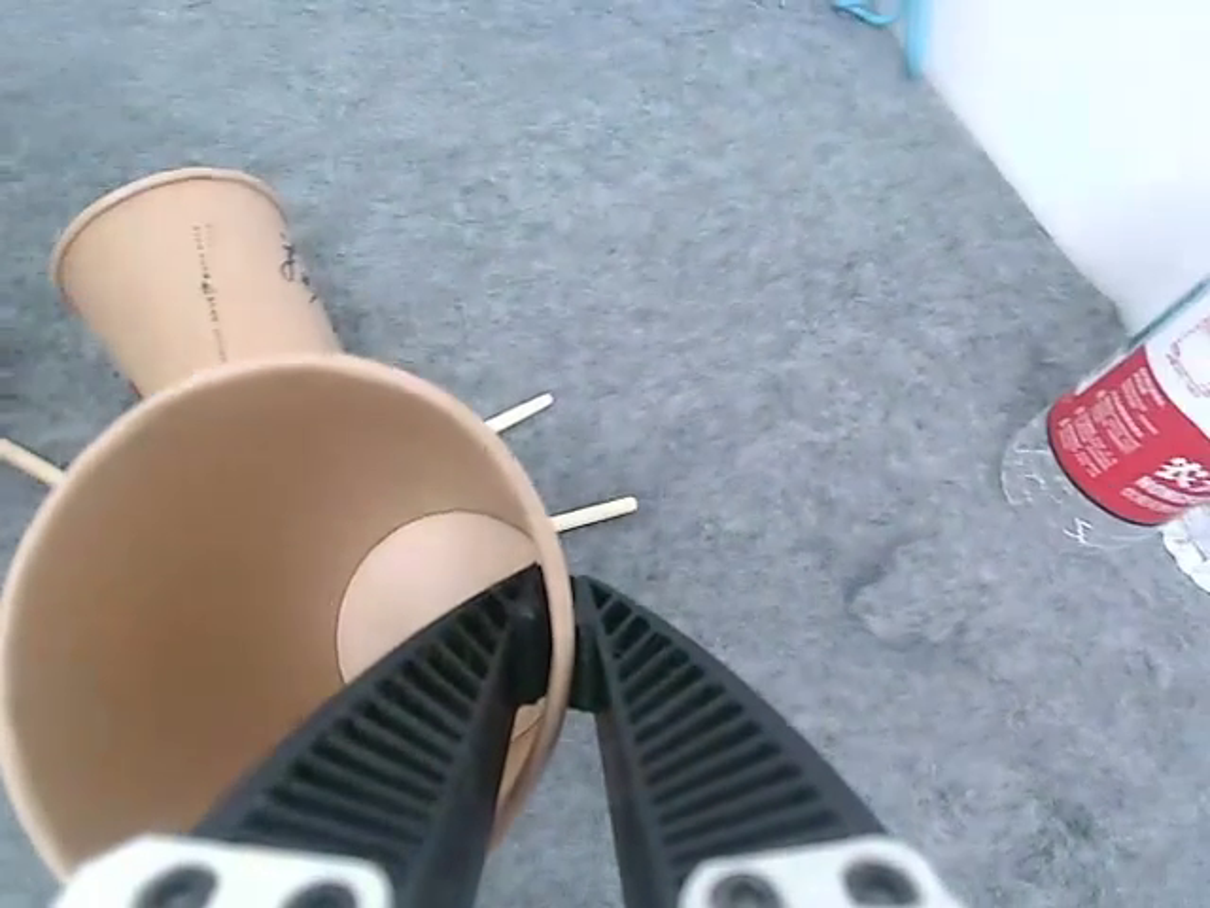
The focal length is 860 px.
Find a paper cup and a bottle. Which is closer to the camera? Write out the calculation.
Paper cup: pixel (178, 265), depth: about 24.1 cm
Bottle: pixel (1110, 462), depth: about 29.9 cm
Comparison: 24.1 < 29.9
Closer to the camera: paper cup
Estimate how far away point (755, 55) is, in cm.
45.3
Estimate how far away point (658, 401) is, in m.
0.332
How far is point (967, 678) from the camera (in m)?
0.303
